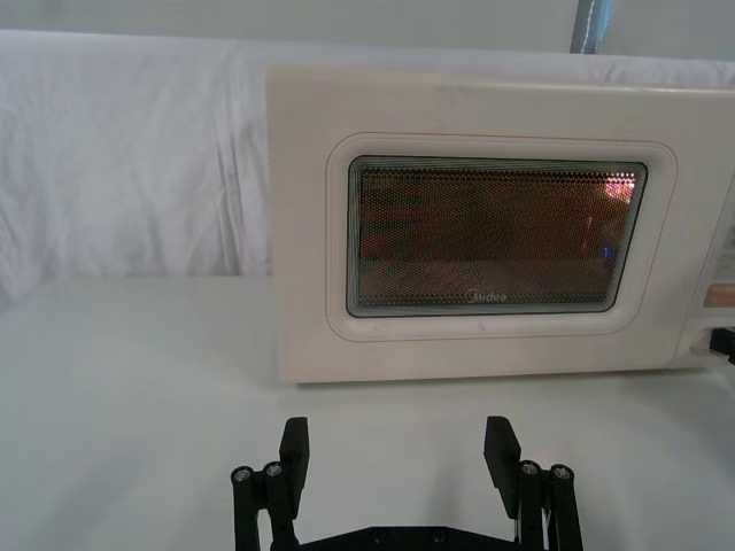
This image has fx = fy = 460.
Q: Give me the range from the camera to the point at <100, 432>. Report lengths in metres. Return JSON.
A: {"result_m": 0.346}
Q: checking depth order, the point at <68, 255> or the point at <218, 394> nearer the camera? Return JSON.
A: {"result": "point at <218, 394>"}
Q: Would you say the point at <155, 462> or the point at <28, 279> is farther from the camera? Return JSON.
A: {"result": "point at <28, 279>"}
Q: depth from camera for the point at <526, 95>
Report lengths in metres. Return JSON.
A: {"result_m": 0.304}
